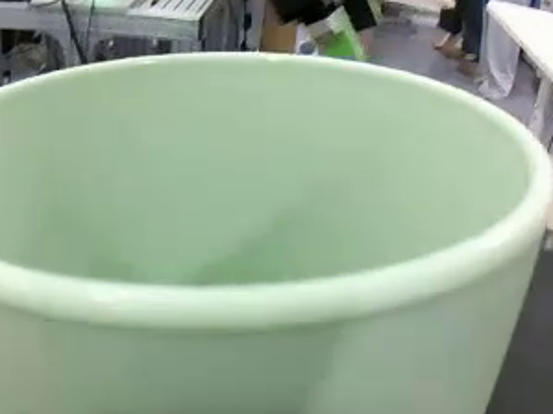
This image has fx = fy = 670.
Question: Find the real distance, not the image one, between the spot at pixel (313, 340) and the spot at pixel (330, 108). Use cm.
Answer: 7.1

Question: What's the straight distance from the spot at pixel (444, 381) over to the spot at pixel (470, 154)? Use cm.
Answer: 4.4

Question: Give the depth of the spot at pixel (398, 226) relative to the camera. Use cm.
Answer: 11.6

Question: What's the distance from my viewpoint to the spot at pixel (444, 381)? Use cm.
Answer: 6.5

